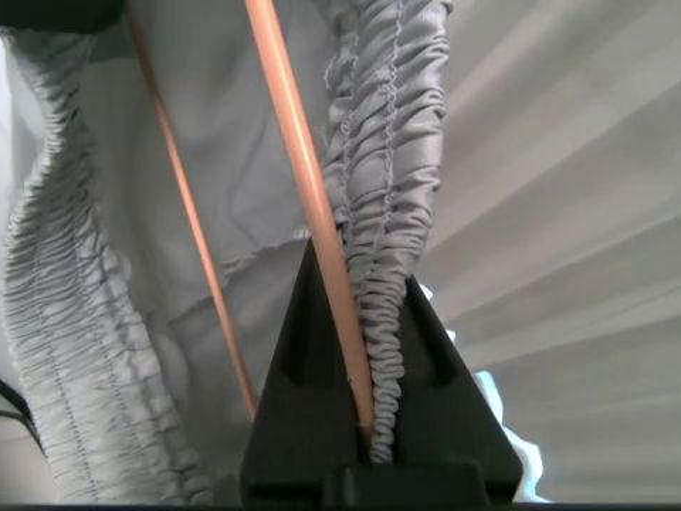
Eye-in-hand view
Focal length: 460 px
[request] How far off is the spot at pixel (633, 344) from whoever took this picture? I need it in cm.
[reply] about 104.4 cm
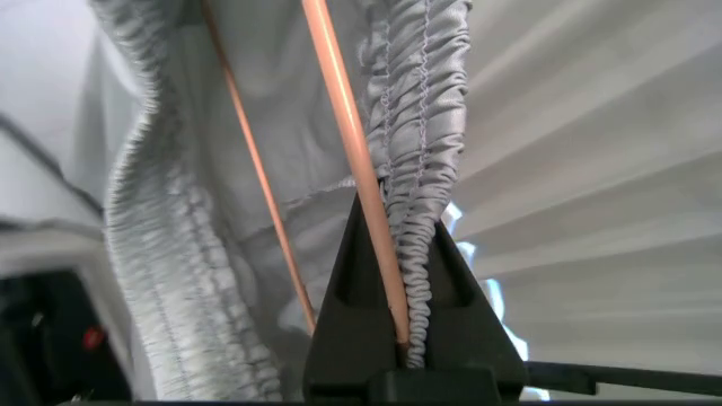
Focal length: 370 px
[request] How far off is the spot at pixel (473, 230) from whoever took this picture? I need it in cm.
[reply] about 134.2 cm
